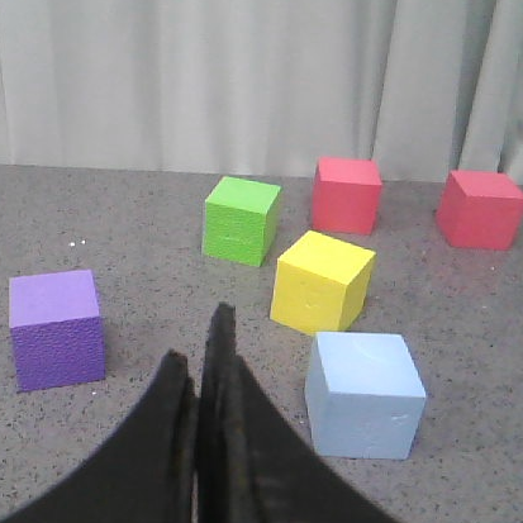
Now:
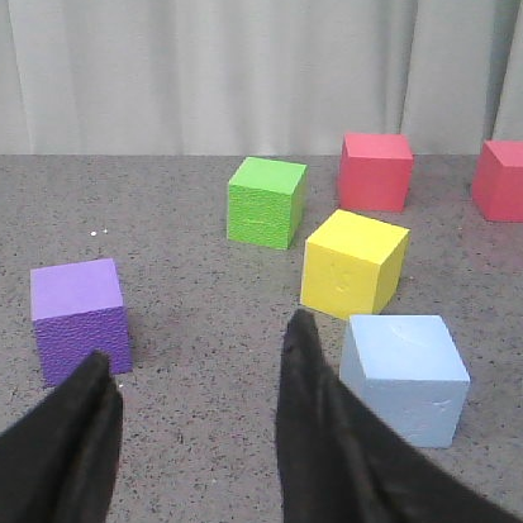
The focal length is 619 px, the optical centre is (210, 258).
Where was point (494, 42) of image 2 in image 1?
[462, 77]
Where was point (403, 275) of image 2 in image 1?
[369, 295]
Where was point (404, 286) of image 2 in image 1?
[370, 306]
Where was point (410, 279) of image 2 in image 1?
[376, 299]
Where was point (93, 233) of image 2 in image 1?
[71, 244]
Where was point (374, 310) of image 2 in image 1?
[340, 328]
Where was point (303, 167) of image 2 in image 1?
[277, 188]
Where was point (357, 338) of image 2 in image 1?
[322, 354]
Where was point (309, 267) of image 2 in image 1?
[280, 285]
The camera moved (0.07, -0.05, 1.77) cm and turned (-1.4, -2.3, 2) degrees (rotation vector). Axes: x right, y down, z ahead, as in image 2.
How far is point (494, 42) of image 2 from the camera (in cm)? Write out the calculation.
Same point in image 1: (462, 77)
Lens distortion: small
With the camera's turn undone = (462, 77) rotated by (1.4, 2.3, -2) degrees = (487, 48)
Disparity in x = 487 − 494 = -7 px, too small to triangulate
Depth ≈ 67.6 cm
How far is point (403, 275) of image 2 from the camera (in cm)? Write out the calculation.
Same point in image 1: (369, 295)
Lens distortion: small
With the camera's turn undone = (369, 295) rotated by (1.4, 2.3, -2) degrees = (397, 274)
Disparity in x = 397 − 403 = -6 px, too small to triangulate
Depth ≈ 54.1 cm
